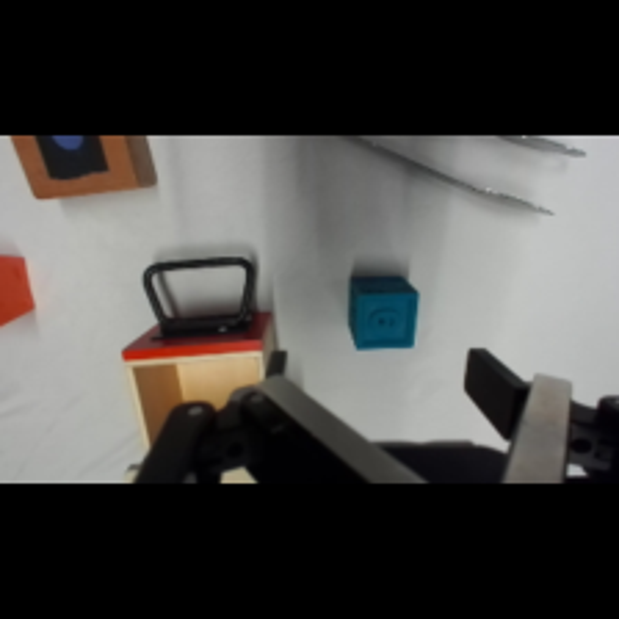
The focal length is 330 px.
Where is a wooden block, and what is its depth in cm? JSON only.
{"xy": [53, 167], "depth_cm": 26.2}
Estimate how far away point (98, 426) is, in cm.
39.4
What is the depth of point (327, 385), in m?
0.381
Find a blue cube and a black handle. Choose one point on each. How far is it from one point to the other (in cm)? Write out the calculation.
Blue cube: at (382, 310), depth ≈ 29.6 cm
Black handle: at (169, 327), depth ≈ 30.4 cm
Difference in the image plane ≈ 19.2 cm
Depth difference = 30.4 - 29.6 = 0.8 cm
Straight-line distance = √(difference in the image plane² + depth difference²) = √(19.2² + 0.8²) = 19.2 cm
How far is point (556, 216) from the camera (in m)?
0.320
